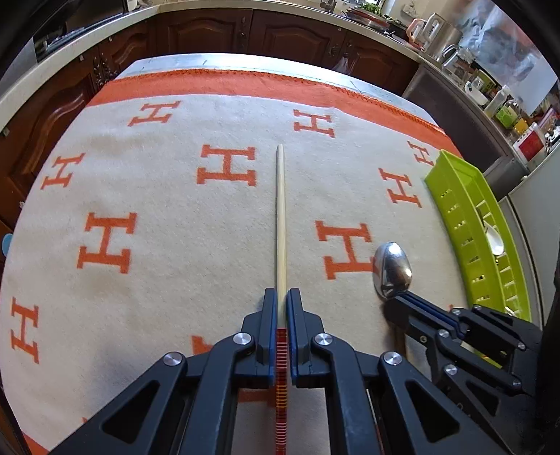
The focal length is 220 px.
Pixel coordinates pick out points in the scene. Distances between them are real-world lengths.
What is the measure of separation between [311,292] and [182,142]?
0.16 metres

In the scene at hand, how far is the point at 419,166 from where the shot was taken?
24.5cm

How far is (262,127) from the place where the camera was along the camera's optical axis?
202 millimetres

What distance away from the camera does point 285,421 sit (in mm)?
84

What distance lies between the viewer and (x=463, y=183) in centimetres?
24.4

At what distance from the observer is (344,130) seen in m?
0.23

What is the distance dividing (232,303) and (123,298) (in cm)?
6.9

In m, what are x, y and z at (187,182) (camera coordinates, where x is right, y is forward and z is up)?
(-0.069, 0.154, 0.034)

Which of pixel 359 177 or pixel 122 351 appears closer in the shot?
pixel 122 351

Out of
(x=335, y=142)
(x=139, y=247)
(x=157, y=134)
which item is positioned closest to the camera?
(x=139, y=247)

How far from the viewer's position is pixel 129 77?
0.744ft

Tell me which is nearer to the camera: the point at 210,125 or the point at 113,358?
the point at 113,358

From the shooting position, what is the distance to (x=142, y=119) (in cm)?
18.0

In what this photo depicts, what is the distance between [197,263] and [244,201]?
0.181ft

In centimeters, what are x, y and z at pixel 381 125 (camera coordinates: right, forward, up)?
(14.4, 27.0, 14.6)

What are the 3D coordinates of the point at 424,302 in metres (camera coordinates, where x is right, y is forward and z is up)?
(0.098, 0.122, -0.049)

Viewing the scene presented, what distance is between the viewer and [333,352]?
0.227 ft

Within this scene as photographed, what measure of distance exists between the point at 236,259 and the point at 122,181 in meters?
0.11

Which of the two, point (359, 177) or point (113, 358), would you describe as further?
point (359, 177)

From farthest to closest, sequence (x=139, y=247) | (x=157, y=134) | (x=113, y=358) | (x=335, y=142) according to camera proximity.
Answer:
(x=335, y=142) > (x=157, y=134) > (x=139, y=247) > (x=113, y=358)

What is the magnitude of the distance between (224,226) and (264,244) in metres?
0.03

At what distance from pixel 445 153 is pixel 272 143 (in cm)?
20.6

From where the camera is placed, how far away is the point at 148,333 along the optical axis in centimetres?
10.0
